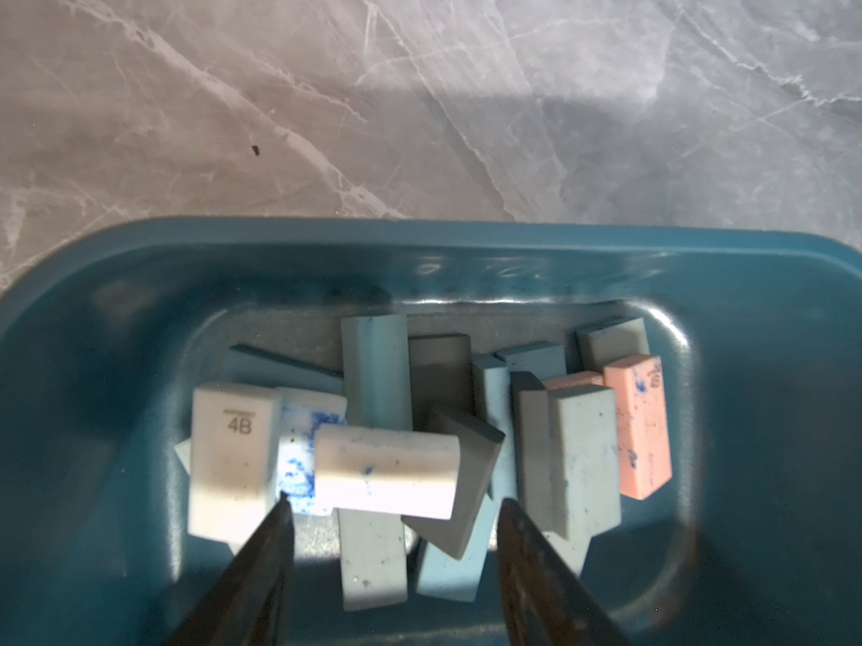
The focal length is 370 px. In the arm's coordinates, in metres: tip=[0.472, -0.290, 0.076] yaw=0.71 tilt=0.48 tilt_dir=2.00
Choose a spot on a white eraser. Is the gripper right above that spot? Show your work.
White eraser: at (386, 471)
Where the gripper would land: (391, 487)
Gap right in the picture: about -0.001 m
Gap up in the picture: about 0.005 m
Picture right, in the arm's axes = (cos(yaw), sin(yaw)) = (cos(0.71), sin(0.71)) = (0.758, 0.652)
Picture up, in the arm's axes = (-sin(yaw), cos(yaw)) = (-0.652, 0.758)
Move = gap right * picture right + gap up * picture up = -0.001 * (0.758, 0.652) + 0.005 * (-0.652, 0.758) = (-0.004, 0.003) m
Target = tip + move = (0.472, -0.290) + (-0.004, 0.003) = (0.468, -0.287) m
Distance to move = sqrt((-0.004)^2 + 0.003^2) = 0.005 m
Lined up (within 0.02 m)? 0.005 < 0.02, so yes
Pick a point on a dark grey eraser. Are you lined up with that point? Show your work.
Dark grey eraser: at (481, 439)
Where the gripper would land: (391, 487)
Gap right in the picture: about 0.030 m
Gap up in the picture: about 0.011 m
Picture right, in the arm's axes = (cos(yaw), sin(yaw)) = (cos(0.71), sin(0.71)) = (0.758, 0.652)
Picture up, in the arm's axes = (-sin(yaw), cos(yaw)) = (-0.652, 0.758)
Move = gap right * picture right + gap up * picture up = 0.030 * (0.758, 0.652) + 0.011 * (-0.652, 0.758) = (0.016, 0.028) m
Target = tip + move = (0.472, -0.290) + (0.016, 0.028) = (0.488, -0.262) m
Distance to move = sqrt(0.016^2 + 0.028^2) = 0.032 m
Lined up (within 0.02 m)? 0.032 >= 0.02, so no
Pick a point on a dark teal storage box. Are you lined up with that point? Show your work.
Dark teal storage box: at (780, 544)
Where the gripper would land: (391, 487)
Gap right in the picture: about 0.143 m
Gap up in the picture: about -0.029 m
Picture right, in the arm's axes = (cos(yaw), sin(yaw)) = (cos(0.71), sin(0.71)) = (0.758, 0.652)
Picture up, in the arm's axes = (-sin(yaw), cos(yaw)) = (-0.652, 0.758)
Move = gap right * picture right + gap up * picture up = 0.143 * (0.758, 0.652) + (-0.029) * (-0.652, 0.758) = (0.127, 0.071) m
Target = tip + move = (0.472, -0.290) + (0.127, 0.071) = (0.599, -0.219) m
Distance to move = sqrt(0.127^2 + 0.071^2) = 0.145 m
Lined up (within 0.02 m)? 0.145 >= 0.02, so no
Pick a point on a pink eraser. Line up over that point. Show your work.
Pink eraser: at (634, 373)
Where the gripper would land: (391, 487)
Gap right in the picture: about 0.087 m
Gap up in the picture: about 0.029 m
Picture right, in the arm's axes = (cos(yaw), sin(yaw)) = (cos(0.71), sin(0.71)) = (0.758, 0.652)
Picture up, in the arm's axes = (-sin(yaw), cos(yaw)) = (-0.652, 0.758)
Move = gap right * picture right + gap up * picture up = 0.087 * (0.758, 0.652) + 0.029 * (-0.652, 0.758) = (0.047, 0.079) m
Target = tip + move = (0.472, -0.290) + (0.047, 0.079) = (0.519, -0.211) m
Distance to move = sqrt(0.047^2 + 0.079^2) = 0.092 m
Lined up already (within 0.02 m)? 0.092 >= 0.02, so no
